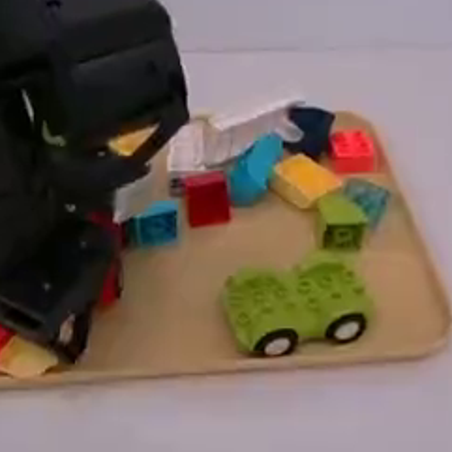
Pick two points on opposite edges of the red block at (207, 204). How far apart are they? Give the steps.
True size ≈ 3.9 cm
Edges: (203, 173), (210, 223)
Size in the image = √((210 - 203)² + (223 - 173)²) = 50 px
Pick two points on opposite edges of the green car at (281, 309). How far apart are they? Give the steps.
True size ≈ 9.2 cm
Edges: (229, 321), (364, 291)
Size in the image = √((364 - 229)² + (321 - 291)²) = 138 px
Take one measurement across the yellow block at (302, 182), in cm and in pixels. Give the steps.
True size ≈ 3.9 cm
Edges: (285, 200), (319, 166)
Size in the image = √((319 - 285)² + (200 - 166)²) = 48 px
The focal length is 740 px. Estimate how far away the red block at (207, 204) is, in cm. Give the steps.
Depth = focal length × true size / size in the image = 740 × 3.9 / 50 = 57.7 cm
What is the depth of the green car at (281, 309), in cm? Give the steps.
Depth = focal length × true size / size in the image = 740 × 9.2 / 138 = 49.3 cm
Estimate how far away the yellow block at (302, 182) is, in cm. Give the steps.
Depth = focal length × true size / size in the image = 740 × 3.9 / 48 = 60.1 cm
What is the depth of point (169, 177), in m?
0.594
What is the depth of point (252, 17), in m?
0.735
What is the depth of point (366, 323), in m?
0.481
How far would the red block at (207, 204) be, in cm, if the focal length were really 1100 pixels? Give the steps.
Depth = focal length × true size / size in the image = 1100 × 3.9 / 50 = 85.8 cm
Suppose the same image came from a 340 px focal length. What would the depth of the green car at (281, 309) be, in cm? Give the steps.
Depth = focal length × true size / size in the image = 340 × 9.2 / 138 = 22.7 cm
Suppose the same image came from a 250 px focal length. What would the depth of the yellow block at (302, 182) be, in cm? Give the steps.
Depth = focal length × true size / size in the image = 250 × 3.9 / 48 = 20.3 cm
